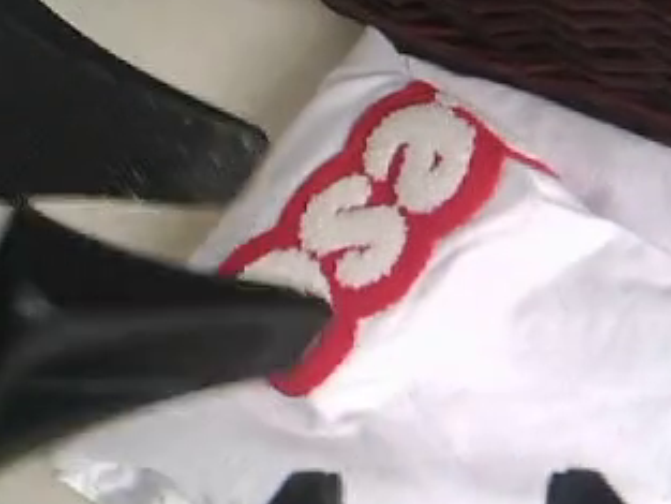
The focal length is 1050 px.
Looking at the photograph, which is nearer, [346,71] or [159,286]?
[159,286]

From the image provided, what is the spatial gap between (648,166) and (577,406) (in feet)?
0.318

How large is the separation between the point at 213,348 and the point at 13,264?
1.52 inches

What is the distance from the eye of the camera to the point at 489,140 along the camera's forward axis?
1.202ft

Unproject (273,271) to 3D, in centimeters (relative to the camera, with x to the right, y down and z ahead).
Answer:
(-2.2, 0.7, 38.4)

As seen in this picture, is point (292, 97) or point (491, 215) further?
point (292, 97)

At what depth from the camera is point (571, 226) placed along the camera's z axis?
1.250ft

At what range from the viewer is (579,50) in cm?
35.1

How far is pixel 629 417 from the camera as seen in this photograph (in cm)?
35.6

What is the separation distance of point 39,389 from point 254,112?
0.289 meters

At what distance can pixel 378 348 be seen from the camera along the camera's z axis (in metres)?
0.375

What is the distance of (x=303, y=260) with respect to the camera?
1.249ft

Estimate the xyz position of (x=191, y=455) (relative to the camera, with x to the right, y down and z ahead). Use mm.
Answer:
(-54, 78, 410)

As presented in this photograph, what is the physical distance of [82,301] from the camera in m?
0.185

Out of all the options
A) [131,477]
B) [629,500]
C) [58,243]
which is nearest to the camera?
[58,243]

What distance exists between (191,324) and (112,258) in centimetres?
1.8

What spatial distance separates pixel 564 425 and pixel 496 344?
39mm

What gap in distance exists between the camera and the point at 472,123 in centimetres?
37.3

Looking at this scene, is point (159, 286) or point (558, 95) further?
point (558, 95)

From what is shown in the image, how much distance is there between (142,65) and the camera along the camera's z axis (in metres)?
0.495

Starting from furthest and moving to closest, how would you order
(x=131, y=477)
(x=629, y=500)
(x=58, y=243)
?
(x=131, y=477) → (x=629, y=500) → (x=58, y=243)

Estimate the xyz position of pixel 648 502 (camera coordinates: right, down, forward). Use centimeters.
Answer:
(10.4, 8.3, 34.3)

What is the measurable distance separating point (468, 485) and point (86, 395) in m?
0.196
